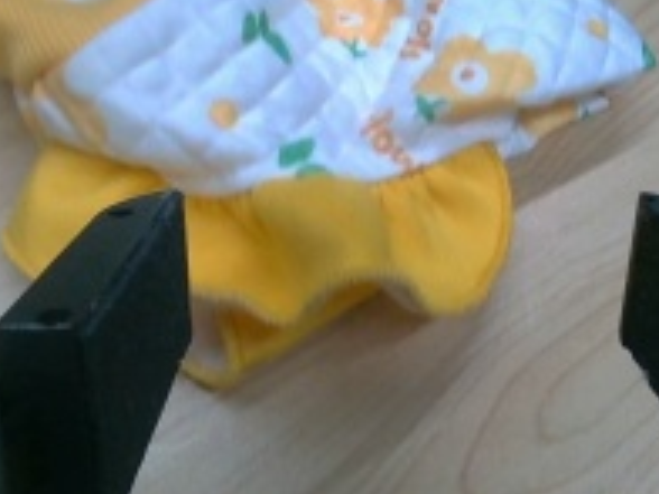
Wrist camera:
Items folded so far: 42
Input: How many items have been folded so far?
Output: So far, 42 items have been folded.
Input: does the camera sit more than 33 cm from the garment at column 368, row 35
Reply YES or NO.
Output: NO
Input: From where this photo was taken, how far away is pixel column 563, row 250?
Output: Roughly 18.0 cm
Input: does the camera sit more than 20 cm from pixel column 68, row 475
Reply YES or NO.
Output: NO
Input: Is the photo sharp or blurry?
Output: Somewhat blurry
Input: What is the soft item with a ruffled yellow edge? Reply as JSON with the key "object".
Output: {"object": "garment"}
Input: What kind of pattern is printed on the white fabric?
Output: Flowers with green leaves
